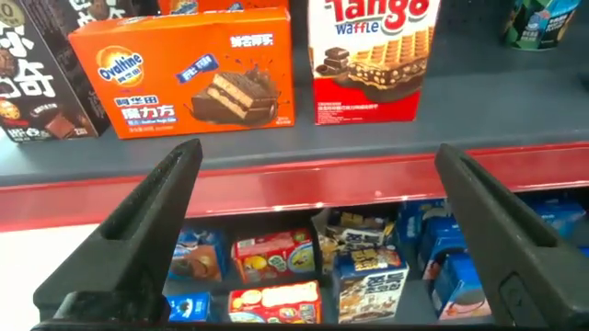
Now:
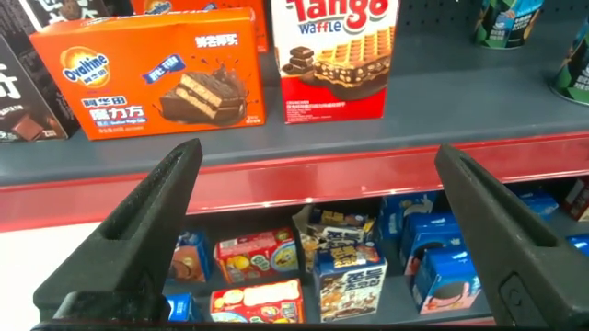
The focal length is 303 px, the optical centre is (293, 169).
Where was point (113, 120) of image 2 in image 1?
[144, 120]
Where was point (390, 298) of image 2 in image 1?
[409, 302]
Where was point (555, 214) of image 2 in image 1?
[581, 221]
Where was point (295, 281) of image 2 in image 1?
[314, 283]
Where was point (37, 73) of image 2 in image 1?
[71, 71]
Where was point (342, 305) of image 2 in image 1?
[361, 308]
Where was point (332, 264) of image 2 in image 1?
[353, 267]
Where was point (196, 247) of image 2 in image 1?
[213, 246]
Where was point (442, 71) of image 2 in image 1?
[472, 73]
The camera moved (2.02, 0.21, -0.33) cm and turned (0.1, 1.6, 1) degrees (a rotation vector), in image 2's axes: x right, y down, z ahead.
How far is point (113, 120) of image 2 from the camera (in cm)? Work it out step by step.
In image 1: (144, 120)
Lens distortion: small
Without the rotation = (144, 120) rotated by (-0.1, -1.6, -1) degrees = (133, 123)
Shift in x = 133 - 113 = 20 px
Pixels from centre = 133 - 293 = -160 px
Depth = (focal length · move right - pixels from centre · move ahead) / shift = (303 · 2.02 - (-160) · (-0.33)) / 20 = (612.06 - 52.8) / 20 = 559.26 / 20 = 28.0 cm
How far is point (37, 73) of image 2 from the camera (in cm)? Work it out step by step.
In image 1: (71, 71)
Lens distortion: small
Without the rotation = (71, 71) rotated by (-0.1, -1.6, -1) degrees = (56, 74)
Shift in x = 56 - 37 = 19 px
Pixels from centre = 56 - 293 = -237 px
Depth = (focal length · move right - pixels from centre · move ahead) / shift = (303 · 2.02 - (-237) · (-0.33)) / 19 = (612.06 - 78.21) / 19 = 533.85 / 19 = 28.1 cm
